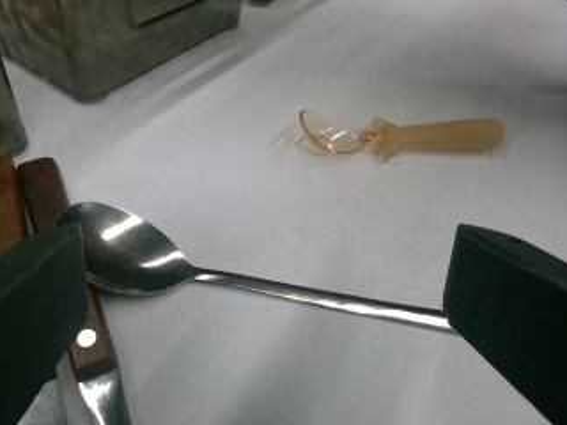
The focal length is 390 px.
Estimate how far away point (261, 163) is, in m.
0.198
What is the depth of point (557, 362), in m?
0.060
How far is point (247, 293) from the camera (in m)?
0.150
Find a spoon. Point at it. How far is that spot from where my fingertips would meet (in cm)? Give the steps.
Where the fingertips would meet: pixel (263, 238), depth ~ 11.4 cm
Spoon: pixel (466, 137), depth ~ 21.9 cm
Forward = object depth - fingertip depth = 21.9 - 11.4 = 10.5 cm
Right of the fingertips ~ 12.6 cm
Down from the fingertips ~ -5.1 cm
Straight-line distance = sqrt(forward**2 + right**2 + down**2) = sqrt(10.5**2 + 12.6**2 + (-5.1)**2) = 17.2 cm
